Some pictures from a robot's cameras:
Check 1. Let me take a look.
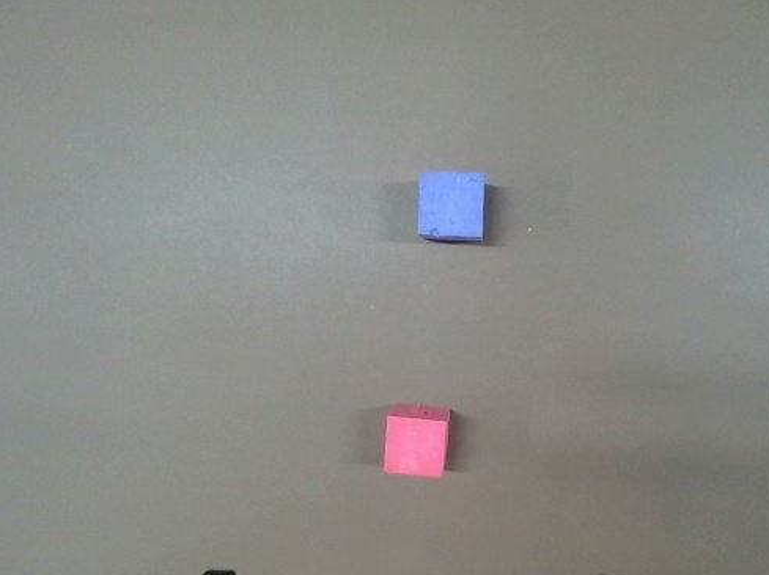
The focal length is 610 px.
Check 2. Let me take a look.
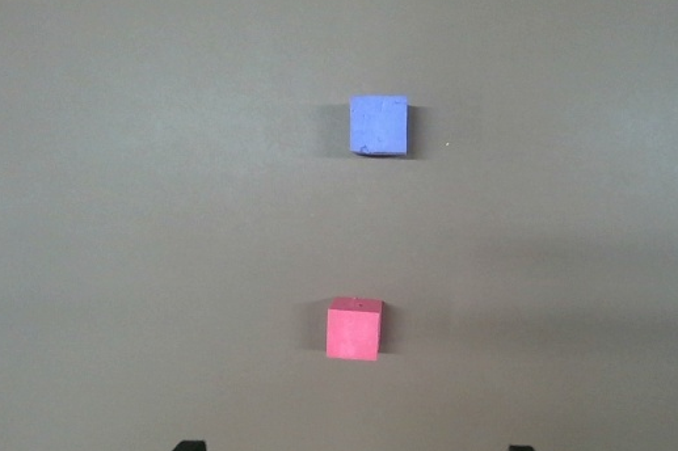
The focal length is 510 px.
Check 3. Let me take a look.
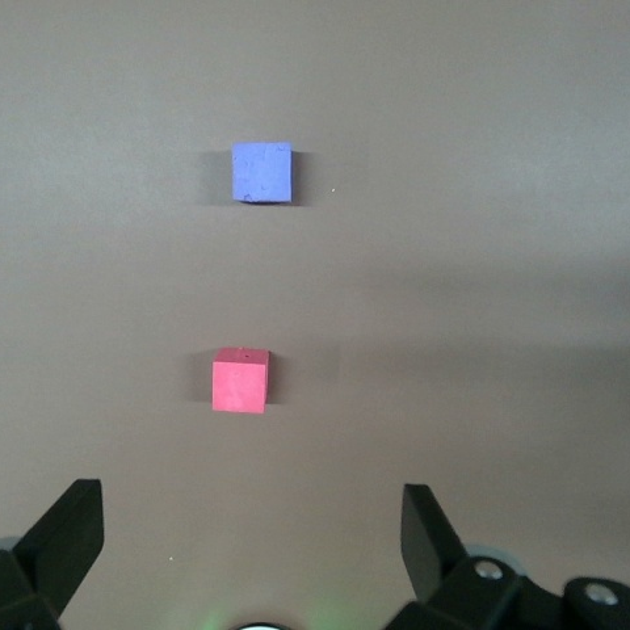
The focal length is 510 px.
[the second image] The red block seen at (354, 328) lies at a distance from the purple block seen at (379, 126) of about 8.9 inches.
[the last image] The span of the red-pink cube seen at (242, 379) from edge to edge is 2.5 inches.
